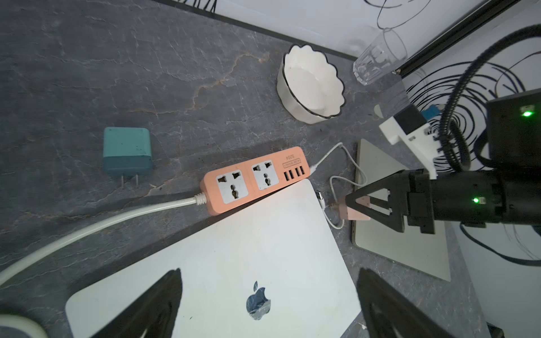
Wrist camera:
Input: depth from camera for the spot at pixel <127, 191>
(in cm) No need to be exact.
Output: Close to 21 cm.
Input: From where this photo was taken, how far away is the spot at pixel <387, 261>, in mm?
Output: Approximately 365 mm.
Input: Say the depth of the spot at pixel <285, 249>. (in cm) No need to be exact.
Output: It's about 26 cm away.
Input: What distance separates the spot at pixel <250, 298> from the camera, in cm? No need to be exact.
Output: Its depth is about 23 cm.
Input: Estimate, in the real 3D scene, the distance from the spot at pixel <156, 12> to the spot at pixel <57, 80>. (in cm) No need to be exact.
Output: Close to 16 cm.
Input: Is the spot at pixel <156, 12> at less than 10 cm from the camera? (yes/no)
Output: No.
